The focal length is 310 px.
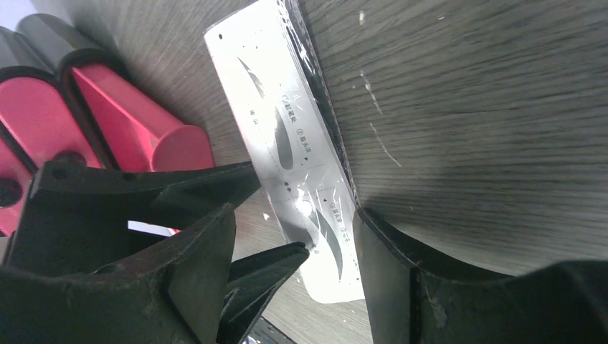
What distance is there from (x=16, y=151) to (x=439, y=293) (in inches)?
15.08

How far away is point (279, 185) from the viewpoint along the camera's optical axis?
161 millimetres

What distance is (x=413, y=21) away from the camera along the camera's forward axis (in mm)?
88

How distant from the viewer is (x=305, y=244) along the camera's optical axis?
0.16 m

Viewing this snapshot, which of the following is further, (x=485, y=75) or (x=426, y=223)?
(x=426, y=223)

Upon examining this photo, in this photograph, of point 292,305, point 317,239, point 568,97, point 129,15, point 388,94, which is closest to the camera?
point 568,97

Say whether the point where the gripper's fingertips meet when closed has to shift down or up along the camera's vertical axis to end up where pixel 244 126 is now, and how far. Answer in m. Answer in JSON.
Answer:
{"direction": "up", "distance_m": 0.043}

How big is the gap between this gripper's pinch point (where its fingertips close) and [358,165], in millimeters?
39

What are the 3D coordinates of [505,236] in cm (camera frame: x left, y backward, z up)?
(-6.6, -9.9, -2.0)

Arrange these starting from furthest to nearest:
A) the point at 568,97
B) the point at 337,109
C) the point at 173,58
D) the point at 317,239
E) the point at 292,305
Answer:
the point at 292,305 → the point at 173,58 → the point at 317,239 → the point at 337,109 → the point at 568,97

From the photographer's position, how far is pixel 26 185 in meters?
0.31

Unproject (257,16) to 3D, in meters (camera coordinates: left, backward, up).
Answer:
(0.018, -0.129, 0.066)

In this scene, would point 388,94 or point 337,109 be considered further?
point 337,109

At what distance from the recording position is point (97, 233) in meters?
0.17

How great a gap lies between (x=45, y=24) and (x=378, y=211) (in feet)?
1.49

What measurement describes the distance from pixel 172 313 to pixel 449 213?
0.10m

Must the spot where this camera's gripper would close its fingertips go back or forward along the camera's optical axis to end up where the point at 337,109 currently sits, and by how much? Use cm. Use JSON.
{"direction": "back", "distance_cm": 2.2}

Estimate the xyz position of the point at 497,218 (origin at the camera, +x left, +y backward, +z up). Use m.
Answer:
(-0.063, -0.098, -0.014)

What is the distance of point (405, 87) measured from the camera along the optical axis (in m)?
0.10

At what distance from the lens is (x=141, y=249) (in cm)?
18.2

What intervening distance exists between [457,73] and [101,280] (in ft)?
0.32

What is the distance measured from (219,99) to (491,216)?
0.551 feet

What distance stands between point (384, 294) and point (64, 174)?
172 mm

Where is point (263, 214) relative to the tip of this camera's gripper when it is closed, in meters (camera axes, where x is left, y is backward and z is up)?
(0.026, -0.095, -0.012)

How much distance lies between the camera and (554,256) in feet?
0.30

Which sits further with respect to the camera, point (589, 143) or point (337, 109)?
point (337, 109)

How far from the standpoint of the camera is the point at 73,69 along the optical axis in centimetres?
29.6
